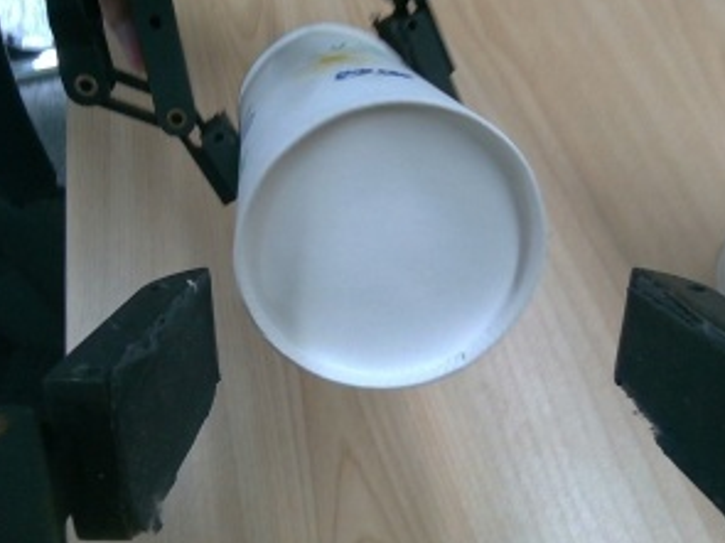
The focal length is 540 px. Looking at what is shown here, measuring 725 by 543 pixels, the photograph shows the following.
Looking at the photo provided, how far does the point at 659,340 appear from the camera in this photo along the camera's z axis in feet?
0.276

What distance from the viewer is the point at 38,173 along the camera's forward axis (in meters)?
0.489

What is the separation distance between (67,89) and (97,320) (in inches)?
4.48

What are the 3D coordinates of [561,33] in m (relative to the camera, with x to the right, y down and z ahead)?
(0.106, -0.127, 0.280)

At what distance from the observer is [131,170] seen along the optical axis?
0.254 meters

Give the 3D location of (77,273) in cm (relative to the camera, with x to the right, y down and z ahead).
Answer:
(-12.3, 0.1, 23.2)

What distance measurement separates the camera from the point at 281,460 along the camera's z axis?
192 mm

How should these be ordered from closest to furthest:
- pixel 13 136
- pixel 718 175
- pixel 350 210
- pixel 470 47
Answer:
pixel 350 210, pixel 718 175, pixel 470 47, pixel 13 136

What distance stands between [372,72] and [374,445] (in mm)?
133

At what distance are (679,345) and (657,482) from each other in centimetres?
13.0

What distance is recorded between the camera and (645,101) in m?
0.256

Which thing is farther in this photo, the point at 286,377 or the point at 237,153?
the point at 286,377

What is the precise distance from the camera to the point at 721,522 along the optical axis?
0.175 m

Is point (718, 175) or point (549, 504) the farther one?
point (718, 175)

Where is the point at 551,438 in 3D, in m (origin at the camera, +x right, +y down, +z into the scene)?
(0.068, 0.060, 0.190)

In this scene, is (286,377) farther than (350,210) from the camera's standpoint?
Yes

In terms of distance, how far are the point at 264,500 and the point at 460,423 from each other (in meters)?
0.074

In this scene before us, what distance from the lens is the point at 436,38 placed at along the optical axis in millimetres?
152

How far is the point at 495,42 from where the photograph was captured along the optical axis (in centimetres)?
27.9

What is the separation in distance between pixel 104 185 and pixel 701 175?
27.4 cm

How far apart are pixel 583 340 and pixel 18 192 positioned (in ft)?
1.638

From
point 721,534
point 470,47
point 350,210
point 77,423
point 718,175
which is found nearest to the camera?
point 77,423

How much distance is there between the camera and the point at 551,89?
0.861ft
